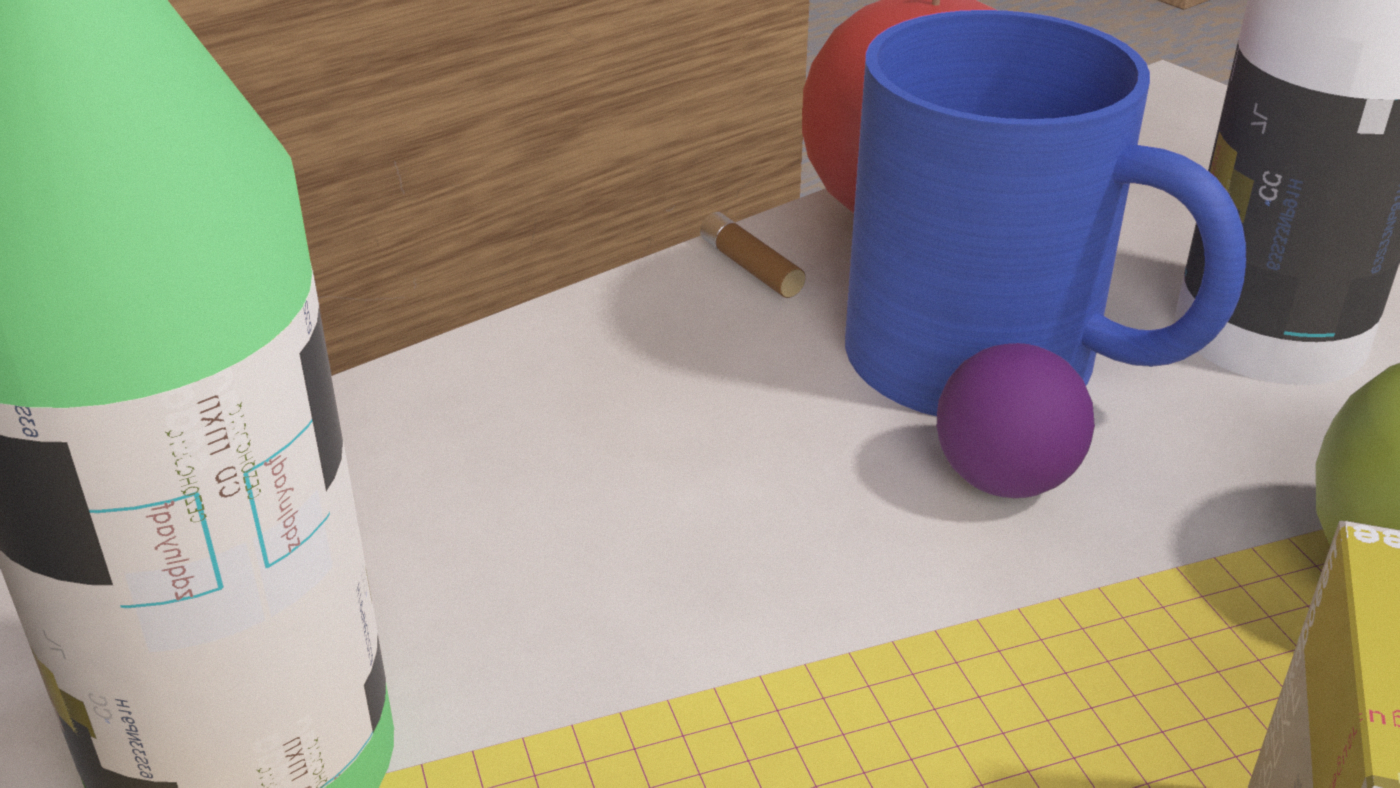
In the real scene, the mug located at (x=1011, y=202) and the ball located at (x=1015, y=420) are separated by 5.6 cm, point to point.
From the viewpoint of this photo, the ball located at (x=1015, y=420) is 35.6 cm away.
The estimated distance from the spot at (x=434, y=222) to the battery located at (x=753, y=255) is 29.3 cm.
